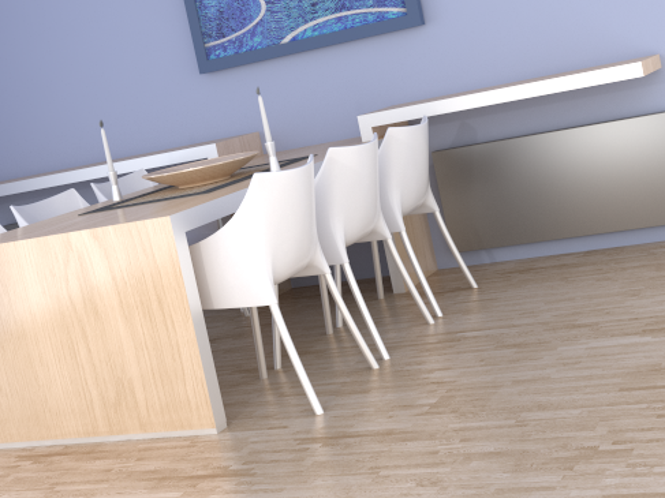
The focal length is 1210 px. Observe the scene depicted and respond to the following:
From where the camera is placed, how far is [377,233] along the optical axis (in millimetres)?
4816

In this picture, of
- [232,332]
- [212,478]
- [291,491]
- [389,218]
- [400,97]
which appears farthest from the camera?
[400,97]

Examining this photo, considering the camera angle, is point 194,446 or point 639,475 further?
point 194,446

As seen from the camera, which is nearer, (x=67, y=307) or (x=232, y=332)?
(x=67, y=307)

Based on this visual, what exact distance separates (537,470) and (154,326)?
4.73 feet

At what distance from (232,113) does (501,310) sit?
2123mm

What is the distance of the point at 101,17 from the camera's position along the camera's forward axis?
6.51 metres

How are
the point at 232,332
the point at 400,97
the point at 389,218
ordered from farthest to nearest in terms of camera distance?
the point at 400,97
the point at 232,332
the point at 389,218

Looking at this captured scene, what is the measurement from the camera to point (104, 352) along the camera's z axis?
404cm

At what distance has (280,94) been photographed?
20.2ft

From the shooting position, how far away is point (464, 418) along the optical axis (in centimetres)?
354

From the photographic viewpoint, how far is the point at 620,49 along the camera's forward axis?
214 inches

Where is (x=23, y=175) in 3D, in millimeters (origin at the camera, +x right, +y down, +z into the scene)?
(-1781, -425, 6947)

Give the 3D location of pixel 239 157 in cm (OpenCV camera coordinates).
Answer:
(-37, -36, 480)

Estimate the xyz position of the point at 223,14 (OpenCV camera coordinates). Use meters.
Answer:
(-0.56, -1.20, 6.13)

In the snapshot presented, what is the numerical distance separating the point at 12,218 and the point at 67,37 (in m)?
1.15

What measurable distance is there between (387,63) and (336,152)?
162 cm

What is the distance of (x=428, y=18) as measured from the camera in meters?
5.76

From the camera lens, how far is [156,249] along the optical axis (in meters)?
3.87

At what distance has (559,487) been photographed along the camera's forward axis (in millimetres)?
2869

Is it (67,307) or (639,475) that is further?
(67,307)

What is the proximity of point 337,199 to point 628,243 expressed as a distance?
5.88 feet

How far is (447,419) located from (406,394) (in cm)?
36
